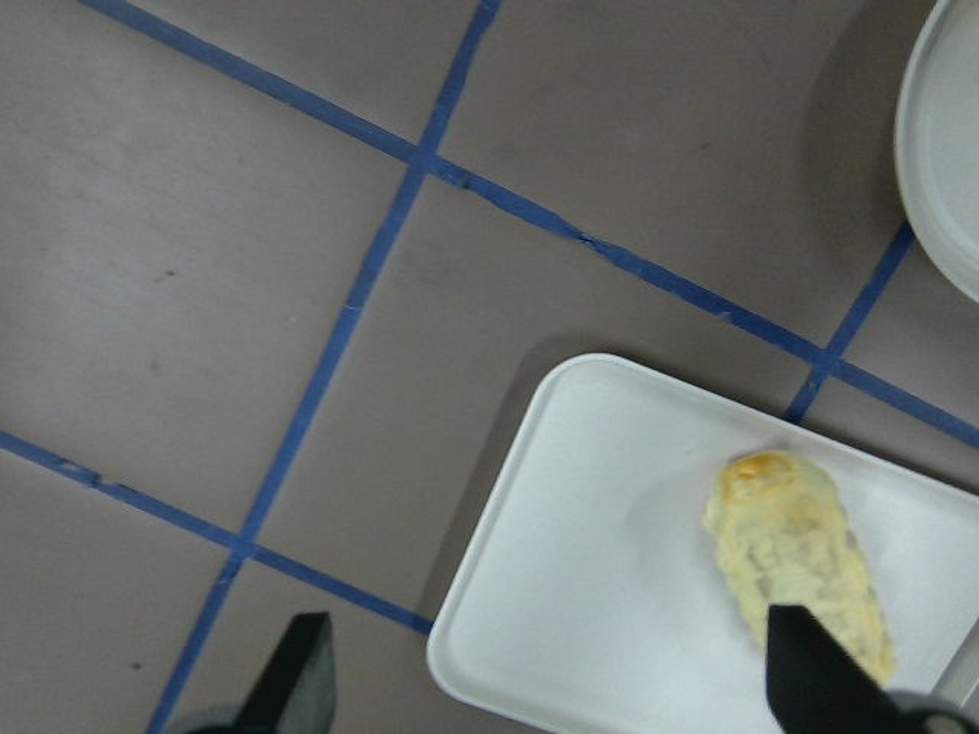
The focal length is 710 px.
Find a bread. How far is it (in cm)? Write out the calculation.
Location: (776, 519)
Endpoints: (738, 599), (858, 552)
Apparent size = sqrt((858 - 738)^2 + (599 - 552)^2) = 129 px
Actual size: about 6.4 cm
Distance = focal length * actual size / apparent size = 710 * 6.4 / 129 = 35.2 cm
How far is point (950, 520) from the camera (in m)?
0.393
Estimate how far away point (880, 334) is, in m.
0.371
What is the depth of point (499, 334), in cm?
37.3
